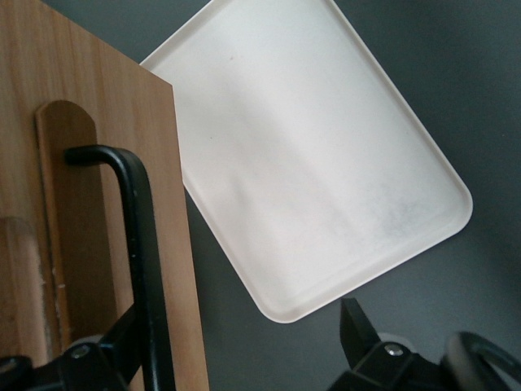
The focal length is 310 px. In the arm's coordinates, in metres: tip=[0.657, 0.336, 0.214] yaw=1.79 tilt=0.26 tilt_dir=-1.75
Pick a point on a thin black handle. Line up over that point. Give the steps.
Thin black handle: at (127, 166)
Spot straight below the gripper: (303, 233)
Gap right in the image ≈ -0.036 m
Gap up in the image ≈ 0.067 m
Image right, in the arm's axes = (cos(yaw), sin(yaw)) = (cos(1.79), sin(1.79)) = (-0.217, 0.976)
Image up, in the arm's axes = (-sin(yaw), cos(yaw)) = (-0.976, -0.217)
Move = gap right × image right + gap up × image up = -0.036 × (-0.217, 0.976) + 0.067 × (-0.976, -0.217) = (-0.058, -0.050) m
Target = tip + move = (0.657, 0.336) + (-0.058, -0.050) = (0.599, 0.286) m
Length of the move = √((-0.058)² + (-0.050)²) = 0.077 m
Lined up before the move (within 0.02 m)? 0.077 ≥ 0.02, so no
